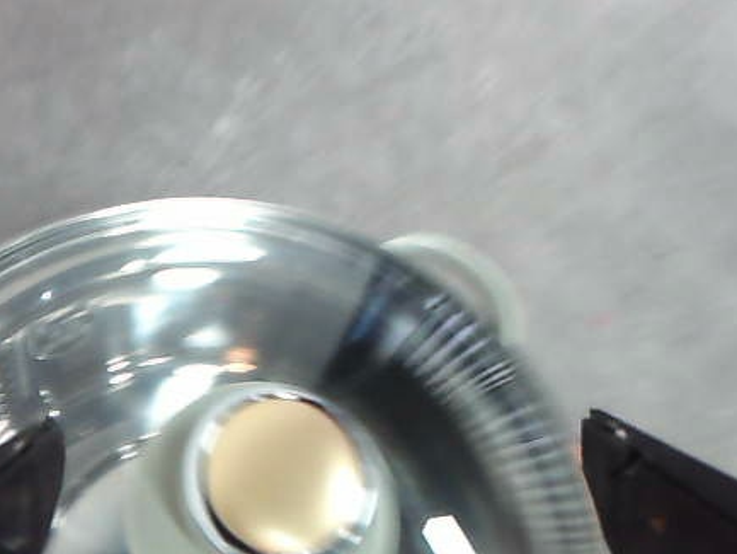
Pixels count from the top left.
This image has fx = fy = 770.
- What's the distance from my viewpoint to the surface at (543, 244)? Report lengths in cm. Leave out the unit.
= 52.2
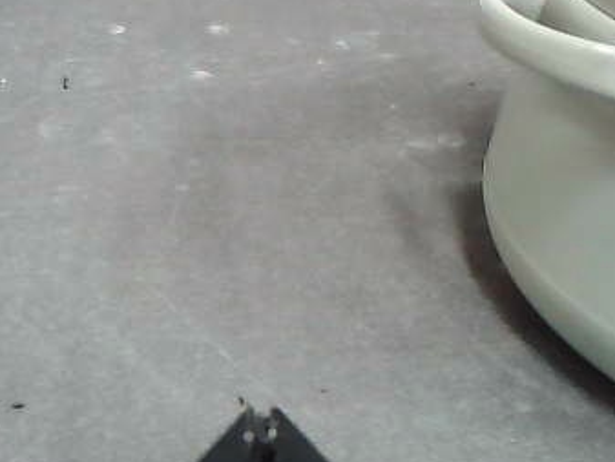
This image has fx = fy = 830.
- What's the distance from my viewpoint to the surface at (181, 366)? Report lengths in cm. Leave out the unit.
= 28.8
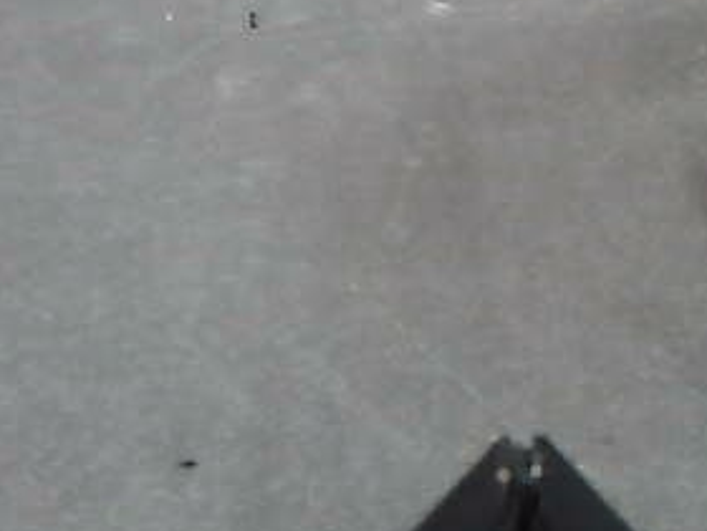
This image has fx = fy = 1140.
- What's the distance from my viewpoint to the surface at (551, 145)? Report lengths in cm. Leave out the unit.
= 39.7
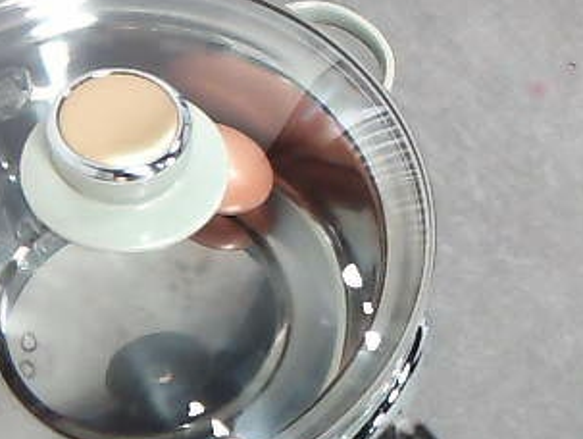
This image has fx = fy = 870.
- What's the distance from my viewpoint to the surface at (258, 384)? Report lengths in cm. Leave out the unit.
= 42.6
